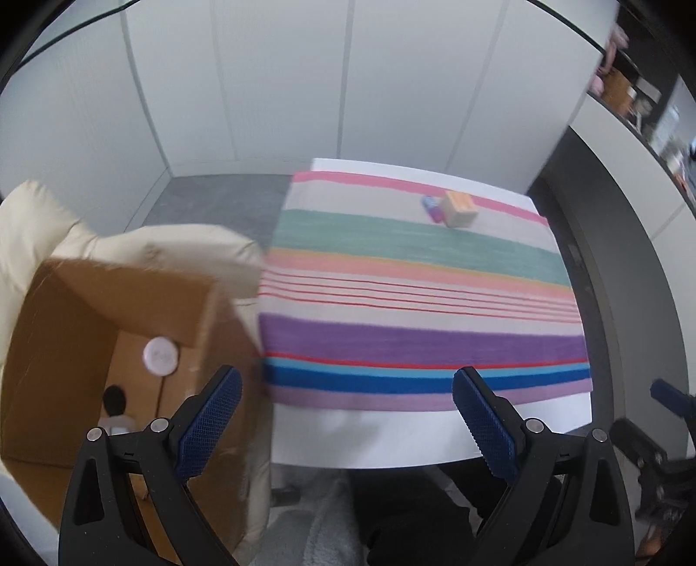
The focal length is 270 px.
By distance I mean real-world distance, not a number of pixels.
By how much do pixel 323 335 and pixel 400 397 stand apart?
0.126m

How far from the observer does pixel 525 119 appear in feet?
2.284

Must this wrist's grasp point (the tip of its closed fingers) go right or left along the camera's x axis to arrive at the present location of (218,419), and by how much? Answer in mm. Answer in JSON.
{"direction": "left", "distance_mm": 48}

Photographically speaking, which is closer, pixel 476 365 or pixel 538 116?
pixel 476 365

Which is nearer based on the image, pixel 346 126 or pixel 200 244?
pixel 200 244

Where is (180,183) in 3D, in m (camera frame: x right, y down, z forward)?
(-0.847, -0.574, 1.101)

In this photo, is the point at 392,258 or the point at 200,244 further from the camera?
the point at 392,258

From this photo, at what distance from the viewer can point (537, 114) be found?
65.8cm

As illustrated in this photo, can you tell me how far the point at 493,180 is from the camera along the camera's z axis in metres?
1.017

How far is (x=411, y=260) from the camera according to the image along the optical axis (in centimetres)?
40.7

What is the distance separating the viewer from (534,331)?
36.8 cm

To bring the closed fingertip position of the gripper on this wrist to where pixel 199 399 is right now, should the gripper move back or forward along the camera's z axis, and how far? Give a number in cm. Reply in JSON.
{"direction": "back", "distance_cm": 5.0}

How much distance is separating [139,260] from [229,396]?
353 mm

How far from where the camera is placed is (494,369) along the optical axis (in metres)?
0.335

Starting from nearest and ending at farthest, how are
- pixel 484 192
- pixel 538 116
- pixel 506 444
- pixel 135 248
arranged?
pixel 506 444
pixel 135 248
pixel 484 192
pixel 538 116

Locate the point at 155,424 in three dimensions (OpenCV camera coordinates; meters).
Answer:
(-0.061, 0.042, 0.063)

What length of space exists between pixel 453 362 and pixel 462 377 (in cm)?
26.2

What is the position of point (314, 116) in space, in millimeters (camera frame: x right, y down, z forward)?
(-119, -684, 858)

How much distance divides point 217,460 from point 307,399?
0.151 m

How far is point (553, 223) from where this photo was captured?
47.20 inches

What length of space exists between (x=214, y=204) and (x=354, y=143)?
65.5cm

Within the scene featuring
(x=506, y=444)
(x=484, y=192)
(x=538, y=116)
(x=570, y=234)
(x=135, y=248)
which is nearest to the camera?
(x=506, y=444)

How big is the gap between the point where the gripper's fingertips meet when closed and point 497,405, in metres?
0.076

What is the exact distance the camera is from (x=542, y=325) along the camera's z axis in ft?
1.228

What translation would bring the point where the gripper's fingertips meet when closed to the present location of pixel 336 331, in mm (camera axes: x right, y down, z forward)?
(-12, 12, 215)

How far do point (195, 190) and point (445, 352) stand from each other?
127.1 centimetres

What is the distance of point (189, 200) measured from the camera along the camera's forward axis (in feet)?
3.432
